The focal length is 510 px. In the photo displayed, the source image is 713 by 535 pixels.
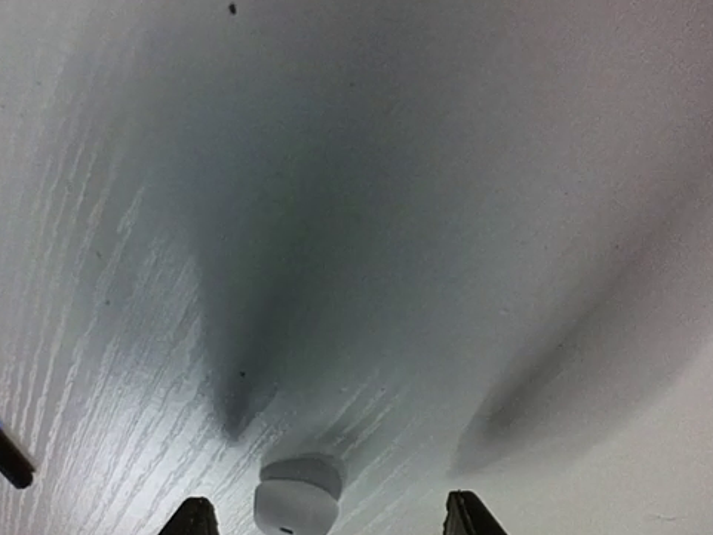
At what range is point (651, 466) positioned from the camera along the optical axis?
106 millimetres

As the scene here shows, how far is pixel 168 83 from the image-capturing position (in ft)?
0.197

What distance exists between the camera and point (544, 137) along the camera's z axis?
0.212 feet

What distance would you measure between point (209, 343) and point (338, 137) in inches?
1.61

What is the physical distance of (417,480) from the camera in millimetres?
103

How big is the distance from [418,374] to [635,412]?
2.00 inches

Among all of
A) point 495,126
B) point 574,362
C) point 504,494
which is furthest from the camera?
point 504,494

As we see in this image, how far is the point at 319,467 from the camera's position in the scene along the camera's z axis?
3.93 inches

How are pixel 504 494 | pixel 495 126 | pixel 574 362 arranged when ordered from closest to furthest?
pixel 495 126, pixel 574 362, pixel 504 494

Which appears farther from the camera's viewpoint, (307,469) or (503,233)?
(307,469)

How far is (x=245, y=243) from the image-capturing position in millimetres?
73

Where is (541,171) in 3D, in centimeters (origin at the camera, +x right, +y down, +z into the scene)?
(2.6, -1.3, 6.7)

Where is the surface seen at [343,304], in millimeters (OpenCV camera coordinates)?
(-2, 6, 78)

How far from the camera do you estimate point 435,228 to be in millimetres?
72

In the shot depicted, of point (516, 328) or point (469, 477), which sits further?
point (469, 477)

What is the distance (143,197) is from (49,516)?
0.115m

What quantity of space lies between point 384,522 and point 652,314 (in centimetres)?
7.7

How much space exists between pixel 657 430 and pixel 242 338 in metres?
0.093

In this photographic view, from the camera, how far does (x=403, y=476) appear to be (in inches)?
4.04

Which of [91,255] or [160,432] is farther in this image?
[160,432]

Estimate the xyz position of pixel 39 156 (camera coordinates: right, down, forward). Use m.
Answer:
(-0.047, -0.017, 0.064)

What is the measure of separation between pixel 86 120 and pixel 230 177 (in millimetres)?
22

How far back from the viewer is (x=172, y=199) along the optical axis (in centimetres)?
6.9
